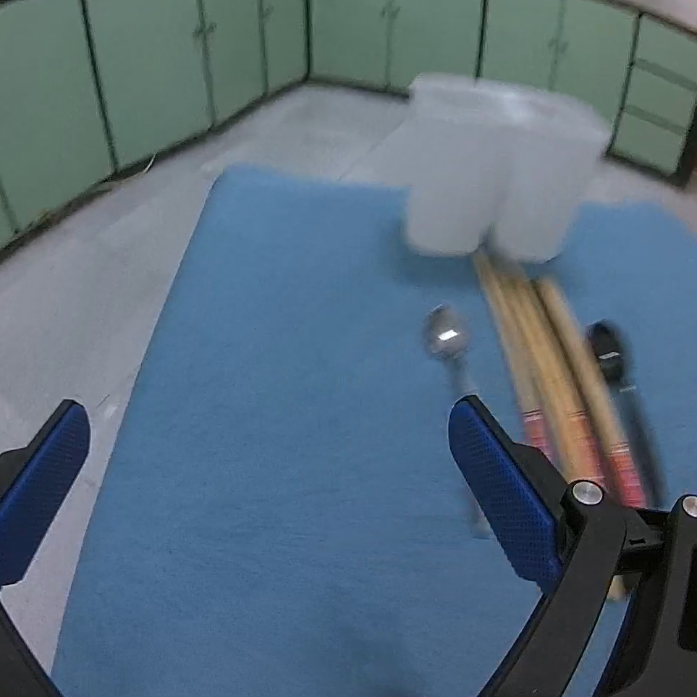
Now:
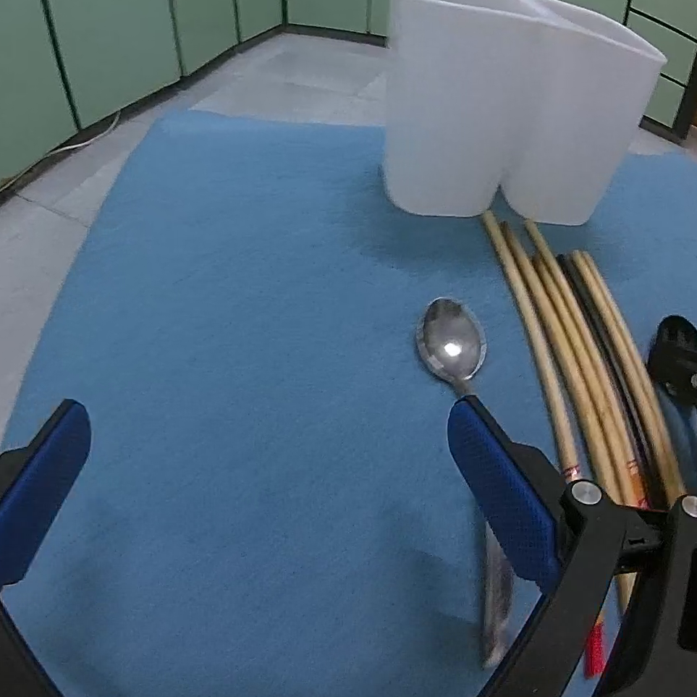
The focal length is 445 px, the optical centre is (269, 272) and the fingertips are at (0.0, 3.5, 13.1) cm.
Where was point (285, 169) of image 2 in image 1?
[330, 219]
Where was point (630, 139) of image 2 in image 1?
[586, 193]
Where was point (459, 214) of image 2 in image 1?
[461, 250]
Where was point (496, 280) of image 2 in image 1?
[485, 306]
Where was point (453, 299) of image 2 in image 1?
[452, 318]
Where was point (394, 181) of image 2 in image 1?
[414, 221]
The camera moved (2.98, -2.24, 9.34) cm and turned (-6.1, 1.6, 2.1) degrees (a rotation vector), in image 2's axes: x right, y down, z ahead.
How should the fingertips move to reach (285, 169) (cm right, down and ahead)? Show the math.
Same point in image 1: (330, 219)
Lens distortion: small
Corrected for the turn = (330, 219) rotated by (6.1, -1.6, -2.1) degrees = (316, 168)
Disparity in x = 316 - 285 = 31 px
Pixels from centre = 316 - 269 = 47 px
Depth = (focal length × move right - pixels from centre × move ahead) / disparity = (445 × 2.98 - 47 × 9.34) / 31 = (1326.1 - 438.98) / 31 = 887.12 / 31 = 28.6 cm
Right of the camera ≈ 1.1 cm
Down from the camera ≈ -6.8 cm
From the fingertips = (right, down, depth) - fingertips = (1.1, -6.8, 28.6) - (0.0, 3.5, 13.1) = (1.1, -10.3, 15.5) cm
Between the fingers? no
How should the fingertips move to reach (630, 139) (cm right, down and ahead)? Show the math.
Same point in image 1: (586, 193)
Lens distortion: too large to triangulate
Depth ≈ 17.7 cm
Right of the camera ≈ 20.0 cm
Down from the camera ≈ -7.4 cm
From the fingertips = (right, down, depth) - fingertips = (20.0, -7.4, 17.7) - (0.0, 3.5, 13.1) = (20.0, -10.9, 4.6) cm
Between the fingers? no
